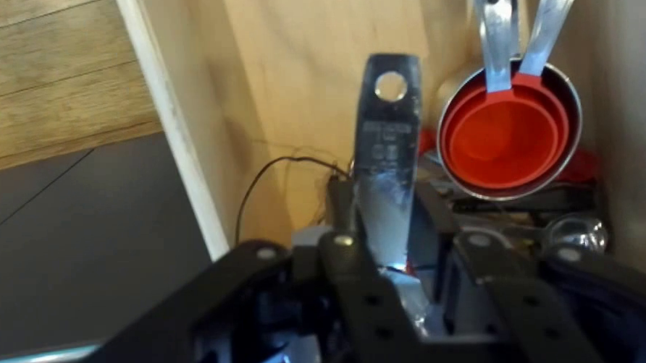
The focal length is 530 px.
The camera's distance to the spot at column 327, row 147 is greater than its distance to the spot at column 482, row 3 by 84 millimeters.
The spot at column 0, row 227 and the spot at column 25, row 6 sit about 579 millimeters from each other.
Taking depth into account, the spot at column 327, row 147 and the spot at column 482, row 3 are 142 millimeters apart.
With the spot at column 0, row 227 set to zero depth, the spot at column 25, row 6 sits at 327 millimeters.
